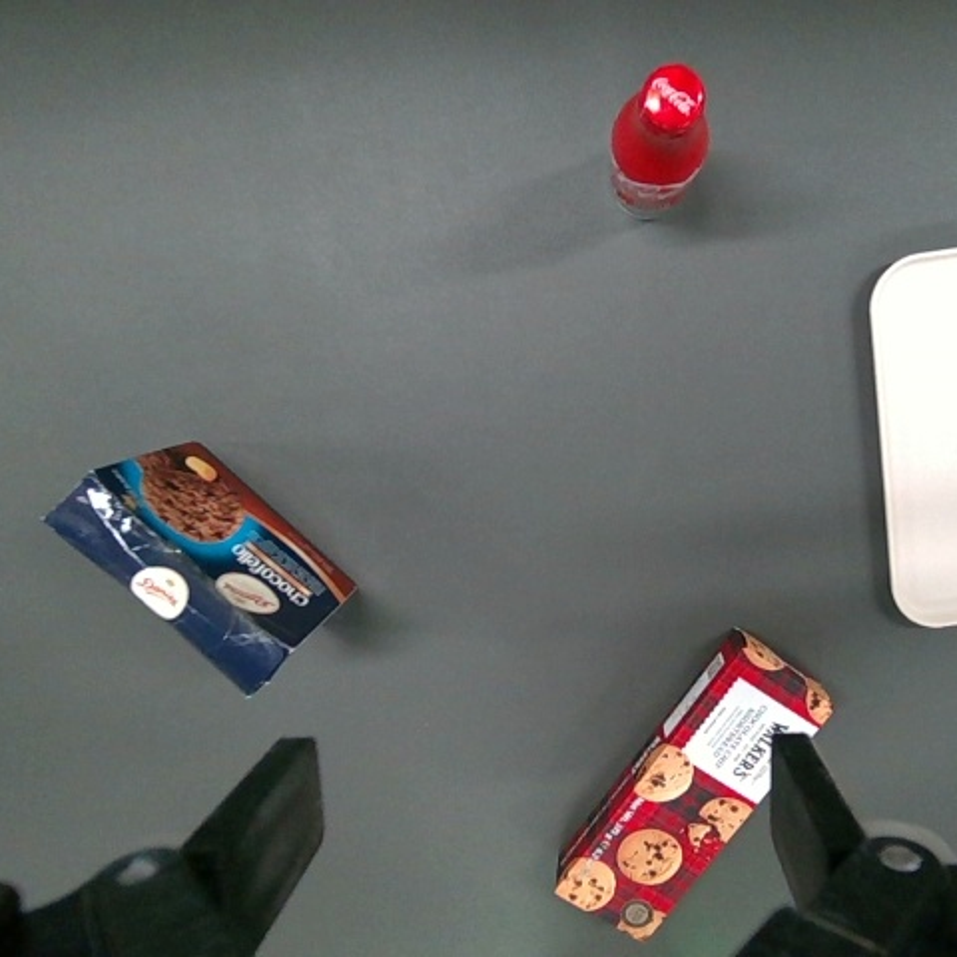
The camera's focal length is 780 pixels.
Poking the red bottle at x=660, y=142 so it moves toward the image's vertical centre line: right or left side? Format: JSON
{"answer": "right"}
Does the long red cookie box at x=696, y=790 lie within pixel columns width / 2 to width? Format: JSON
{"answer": "yes"}
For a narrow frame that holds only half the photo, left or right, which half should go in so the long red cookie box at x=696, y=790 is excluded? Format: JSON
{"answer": "left"}
